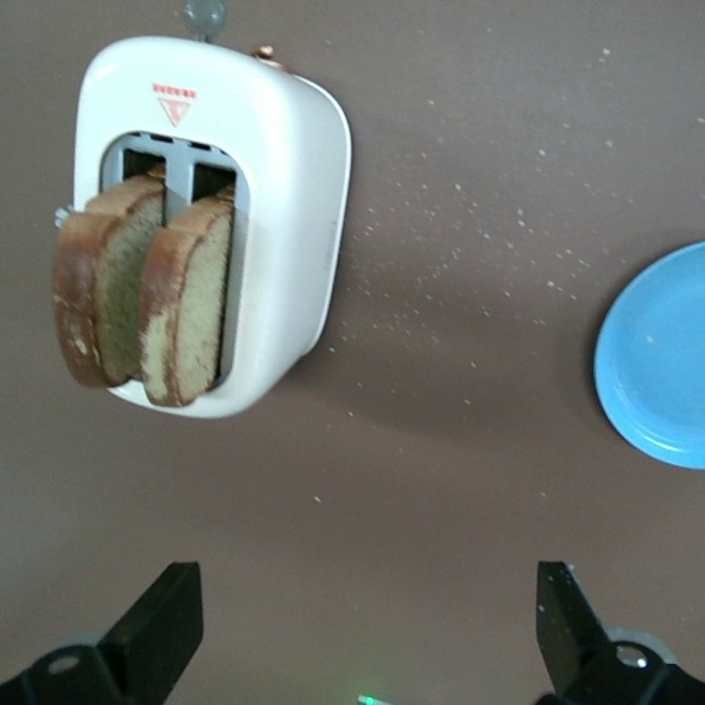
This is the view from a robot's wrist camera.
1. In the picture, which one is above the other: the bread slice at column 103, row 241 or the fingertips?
The bread slice at column 103, row 241.
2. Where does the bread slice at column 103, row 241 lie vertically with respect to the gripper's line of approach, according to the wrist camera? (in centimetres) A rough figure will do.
11 cm up.
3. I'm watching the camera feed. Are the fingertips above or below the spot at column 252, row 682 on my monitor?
Above.
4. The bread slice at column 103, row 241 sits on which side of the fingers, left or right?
Left.
